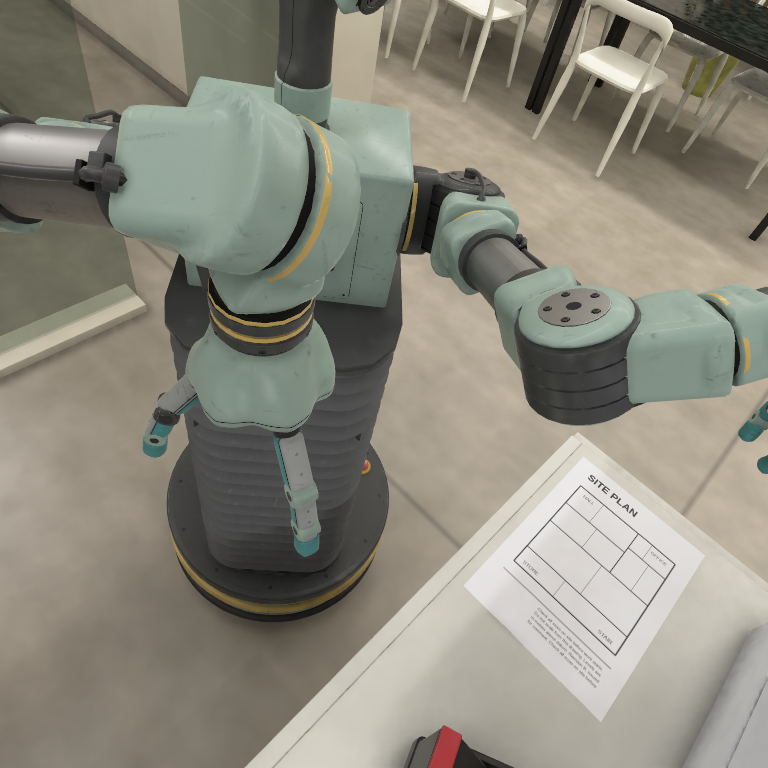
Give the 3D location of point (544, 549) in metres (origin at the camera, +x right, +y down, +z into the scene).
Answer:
(0.217, 0.224, 0.786)

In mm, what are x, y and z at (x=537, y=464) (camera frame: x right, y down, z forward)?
(510, 267, 1926)

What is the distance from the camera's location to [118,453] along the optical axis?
170.7 cm

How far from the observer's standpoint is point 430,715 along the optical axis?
639 millimetres

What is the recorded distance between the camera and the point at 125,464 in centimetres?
168.9

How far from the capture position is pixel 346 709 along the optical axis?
62.9cm

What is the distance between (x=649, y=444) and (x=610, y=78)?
1943 millimetres

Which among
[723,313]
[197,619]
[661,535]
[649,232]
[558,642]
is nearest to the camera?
[723,313]

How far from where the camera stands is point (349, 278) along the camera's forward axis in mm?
774

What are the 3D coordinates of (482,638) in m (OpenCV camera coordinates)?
(0.119, 0.307, 0.700)

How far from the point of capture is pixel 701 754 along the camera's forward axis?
0.632 metres

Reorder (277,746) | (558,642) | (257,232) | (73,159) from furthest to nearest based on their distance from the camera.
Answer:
(558,642), (277,746), (73,159), (257,232)

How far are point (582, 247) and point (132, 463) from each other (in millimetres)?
2162

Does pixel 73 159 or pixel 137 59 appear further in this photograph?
pixel 137 59

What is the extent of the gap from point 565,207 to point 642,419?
1.305m

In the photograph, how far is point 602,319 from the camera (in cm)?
42.1

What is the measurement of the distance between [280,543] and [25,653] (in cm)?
71.0

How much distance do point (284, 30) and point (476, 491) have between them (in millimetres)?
1463

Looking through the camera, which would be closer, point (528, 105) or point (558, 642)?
point (558, 642)

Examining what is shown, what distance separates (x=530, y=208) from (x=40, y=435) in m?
2.332

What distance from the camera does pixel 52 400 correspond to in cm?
178.0

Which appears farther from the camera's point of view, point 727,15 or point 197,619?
point 727,15

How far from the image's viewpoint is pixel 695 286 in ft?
8.846
